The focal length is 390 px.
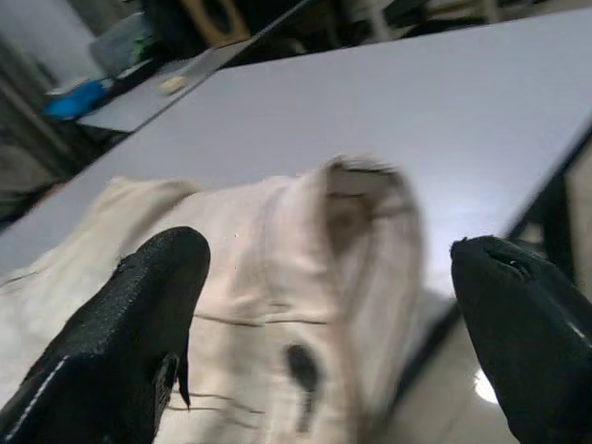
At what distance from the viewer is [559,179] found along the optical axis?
0.214 m

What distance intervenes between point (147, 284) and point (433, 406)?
0.144 meters

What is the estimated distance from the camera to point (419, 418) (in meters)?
0.162

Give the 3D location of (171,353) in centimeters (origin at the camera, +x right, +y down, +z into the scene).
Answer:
(-2.4, 2.6, 7.5)

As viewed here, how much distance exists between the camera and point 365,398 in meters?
0.138

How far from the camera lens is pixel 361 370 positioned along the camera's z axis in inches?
5.66

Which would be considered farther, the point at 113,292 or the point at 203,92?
the point at 203,92

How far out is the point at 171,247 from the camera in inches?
3.38

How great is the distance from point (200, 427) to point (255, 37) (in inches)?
33.96

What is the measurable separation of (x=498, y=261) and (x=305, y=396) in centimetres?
9.1

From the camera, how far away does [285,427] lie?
5.50 inches

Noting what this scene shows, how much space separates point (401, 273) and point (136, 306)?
0.127m

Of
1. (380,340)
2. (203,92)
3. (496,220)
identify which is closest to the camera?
(380,340)

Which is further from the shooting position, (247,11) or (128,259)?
(247,11)

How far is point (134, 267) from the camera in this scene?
76mm

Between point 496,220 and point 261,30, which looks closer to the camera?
point 496,220

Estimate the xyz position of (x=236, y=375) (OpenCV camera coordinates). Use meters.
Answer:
(-0.025, 0.066, 0.165)

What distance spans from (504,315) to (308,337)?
0.082 m

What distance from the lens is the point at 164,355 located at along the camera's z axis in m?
0.072

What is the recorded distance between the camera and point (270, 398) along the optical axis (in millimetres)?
150

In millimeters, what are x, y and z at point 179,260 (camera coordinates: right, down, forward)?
(-25, 8, 83)

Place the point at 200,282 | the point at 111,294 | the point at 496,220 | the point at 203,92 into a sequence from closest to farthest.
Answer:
the point at 111,294
the point at 200,282
the point at 496,220
the point at 203,92

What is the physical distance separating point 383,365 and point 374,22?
1.046m
